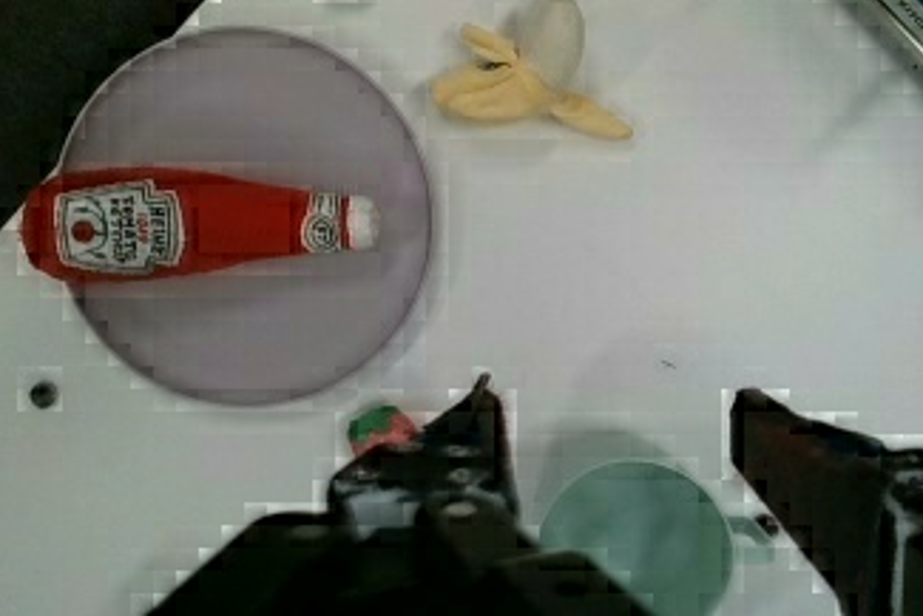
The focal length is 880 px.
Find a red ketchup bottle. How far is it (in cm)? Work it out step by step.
Position in the image: (177, 225)
Endpoints: (21, 229), (375, 213)
Size in pixels = √((375 − 21)² + (229 − 213)²) = 354 px
True size ≈ 21.0 cm
Depth = focal length × true size ÷ size in pixels = 880 × 21.0 ÷ 354 = 52.2 cm
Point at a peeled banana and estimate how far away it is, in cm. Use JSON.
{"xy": [532, 75], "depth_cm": 57.8}
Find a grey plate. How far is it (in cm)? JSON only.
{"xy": [248, 330], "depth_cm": 58.8}
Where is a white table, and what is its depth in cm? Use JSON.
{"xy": [714, 262], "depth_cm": 60.8}
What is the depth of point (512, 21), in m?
0.605
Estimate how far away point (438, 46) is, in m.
0.603
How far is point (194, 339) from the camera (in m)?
0.587
